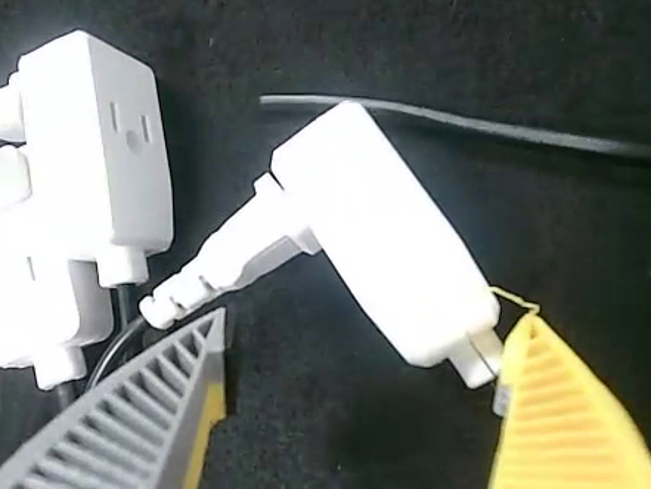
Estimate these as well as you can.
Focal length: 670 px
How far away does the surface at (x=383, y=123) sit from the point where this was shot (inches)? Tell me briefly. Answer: Looks like 6.1 in.
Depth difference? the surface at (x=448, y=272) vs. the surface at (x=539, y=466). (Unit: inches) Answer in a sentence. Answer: Depth difference is 1.3 in.
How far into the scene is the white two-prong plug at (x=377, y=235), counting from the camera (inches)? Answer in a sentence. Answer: That's 5.1 in.
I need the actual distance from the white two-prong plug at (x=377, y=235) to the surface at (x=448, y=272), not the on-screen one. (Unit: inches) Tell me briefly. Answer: About 0.6 in, straight-line.
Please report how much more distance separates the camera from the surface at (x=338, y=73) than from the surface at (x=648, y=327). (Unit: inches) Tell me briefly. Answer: Around 1.0 in, I think.
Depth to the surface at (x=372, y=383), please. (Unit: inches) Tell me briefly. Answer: Somewhere near 5.7 in.
